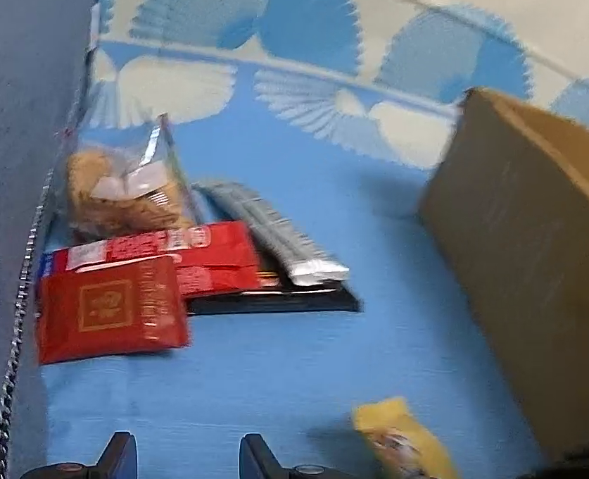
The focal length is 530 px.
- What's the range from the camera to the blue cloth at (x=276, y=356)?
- roughly 10.9in
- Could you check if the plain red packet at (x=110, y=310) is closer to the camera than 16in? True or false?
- true
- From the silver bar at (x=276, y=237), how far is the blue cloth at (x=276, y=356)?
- roughly 3.3in
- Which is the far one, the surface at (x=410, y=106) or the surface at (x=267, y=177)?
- the surface at (x=410, y=106)
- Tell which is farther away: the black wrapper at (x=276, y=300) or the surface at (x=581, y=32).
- the surface at (x=581, y=32)
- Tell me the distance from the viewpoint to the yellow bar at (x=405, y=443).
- roughly 8.3in
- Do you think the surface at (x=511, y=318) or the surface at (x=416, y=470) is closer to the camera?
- the surface at (x=416, y=470)
